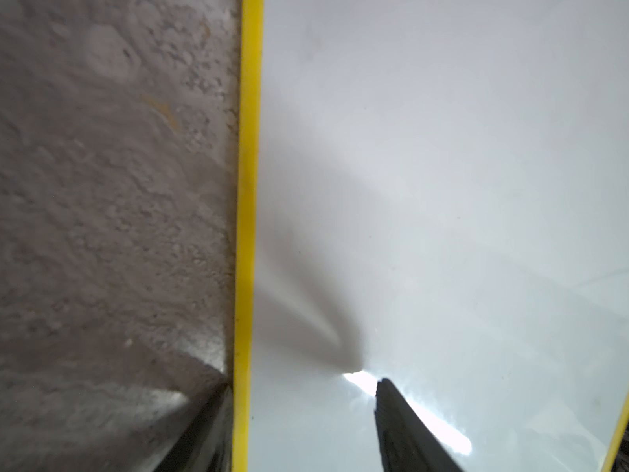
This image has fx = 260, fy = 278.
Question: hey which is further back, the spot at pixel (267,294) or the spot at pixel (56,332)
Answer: The spot at pixel (267,294).

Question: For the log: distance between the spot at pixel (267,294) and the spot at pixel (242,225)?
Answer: 2.5 cm.

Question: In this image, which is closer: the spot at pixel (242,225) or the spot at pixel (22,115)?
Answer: The spot at pixel (22,115).

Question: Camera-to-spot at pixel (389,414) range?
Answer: 7.7 cm.

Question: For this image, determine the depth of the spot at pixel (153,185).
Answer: 6.8 cm.

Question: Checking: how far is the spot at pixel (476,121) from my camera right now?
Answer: 9.9 cm.

